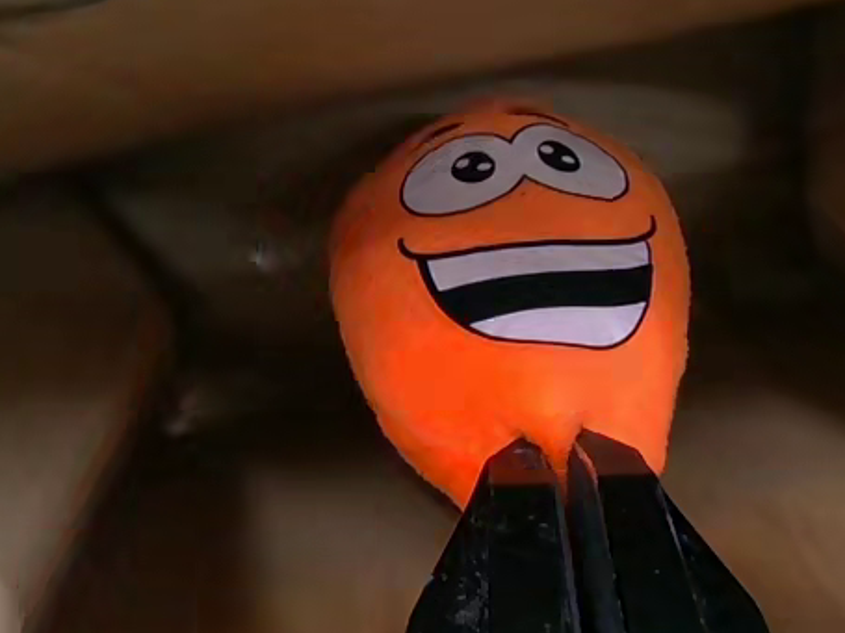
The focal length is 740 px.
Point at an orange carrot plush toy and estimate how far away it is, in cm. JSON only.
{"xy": [507, 264], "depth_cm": 11.3}
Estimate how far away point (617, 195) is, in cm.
12.4
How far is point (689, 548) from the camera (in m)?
0.07
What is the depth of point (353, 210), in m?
0.13
